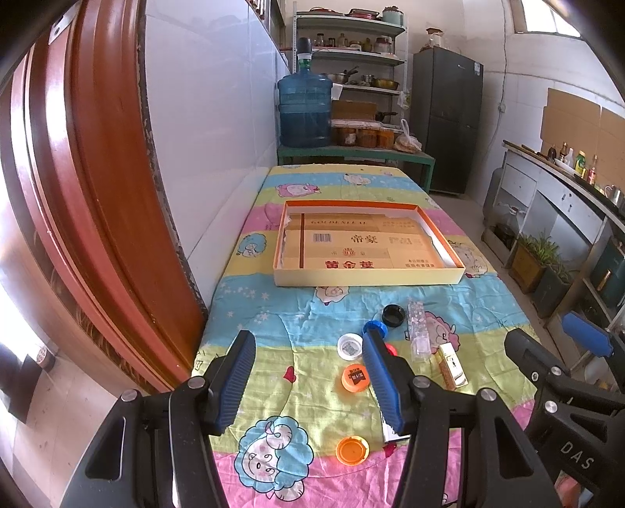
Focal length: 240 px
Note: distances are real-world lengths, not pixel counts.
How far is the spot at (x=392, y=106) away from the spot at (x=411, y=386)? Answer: Best guess: 255.7 centimeters.
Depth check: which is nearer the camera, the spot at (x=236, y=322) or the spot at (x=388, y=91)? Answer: the spot at (x=236, y=322)
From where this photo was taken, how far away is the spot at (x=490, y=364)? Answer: 23.1 centimeters.
